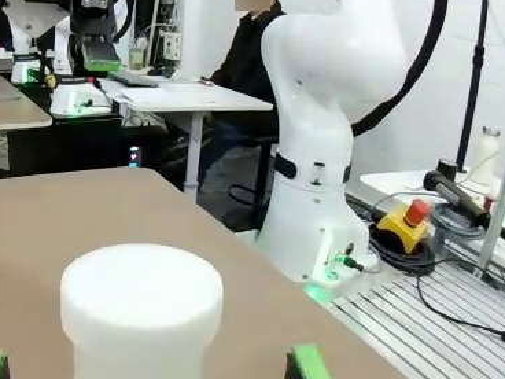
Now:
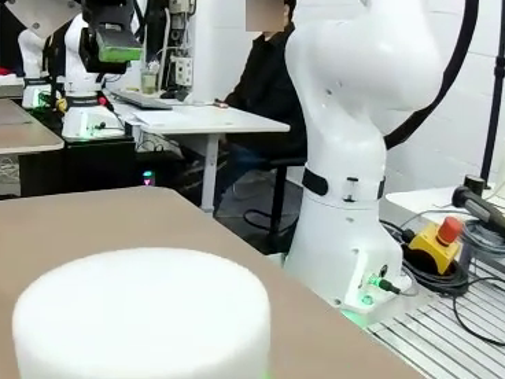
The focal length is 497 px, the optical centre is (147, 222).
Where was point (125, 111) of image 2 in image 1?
[112, 89]
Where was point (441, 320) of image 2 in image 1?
[404, 297]
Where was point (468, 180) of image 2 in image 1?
[441, 164]
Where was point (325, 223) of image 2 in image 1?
[294, 203]
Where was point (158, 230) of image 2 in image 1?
[138, 209]
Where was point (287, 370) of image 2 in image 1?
[245, 336]
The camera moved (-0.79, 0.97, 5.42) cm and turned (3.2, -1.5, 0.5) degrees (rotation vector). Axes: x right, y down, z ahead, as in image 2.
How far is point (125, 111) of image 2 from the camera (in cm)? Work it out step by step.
Match in image 1: (112, 89)
Lens distortion: small
Without the rotation = (112, 89) rotated by (-3.2, 1.5, -0.5) degrees = (124, 119)
Shift in y = 119 - 111 = 8 px, too small to triangulate
Estimated depth ≈ 196.7 cm
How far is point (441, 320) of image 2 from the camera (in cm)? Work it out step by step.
Match in image 1: (404, 297)
Lens distortion: too large to triangulate
Estimated depth ≈ 63.8 cm
